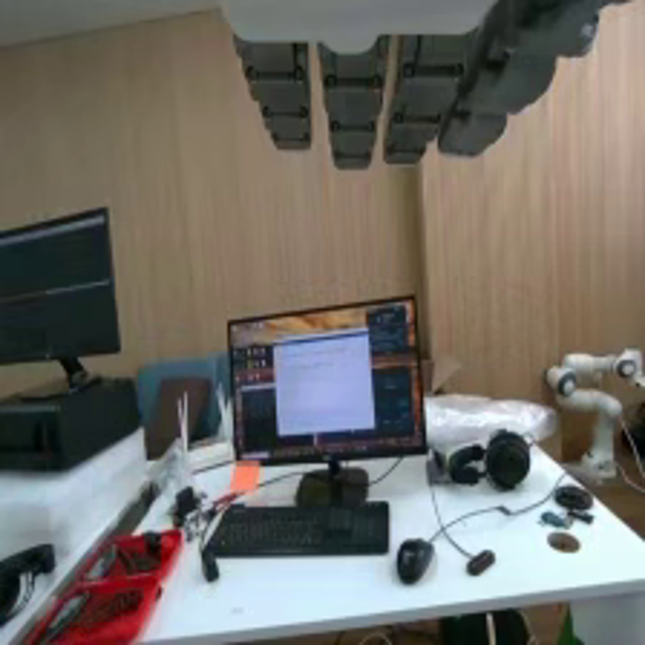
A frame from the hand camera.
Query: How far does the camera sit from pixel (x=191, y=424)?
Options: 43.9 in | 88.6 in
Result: 88.6 in
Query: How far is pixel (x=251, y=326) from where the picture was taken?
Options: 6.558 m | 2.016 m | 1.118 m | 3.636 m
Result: 1.118 m
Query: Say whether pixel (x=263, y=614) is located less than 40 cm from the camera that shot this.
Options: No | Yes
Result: No
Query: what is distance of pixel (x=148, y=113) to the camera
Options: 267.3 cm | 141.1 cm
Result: 267.3 cm
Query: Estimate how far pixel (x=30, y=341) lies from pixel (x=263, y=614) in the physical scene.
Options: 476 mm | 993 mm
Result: 993 mm
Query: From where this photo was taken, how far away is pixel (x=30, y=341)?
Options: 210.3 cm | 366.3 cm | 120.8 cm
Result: 120.8 cm
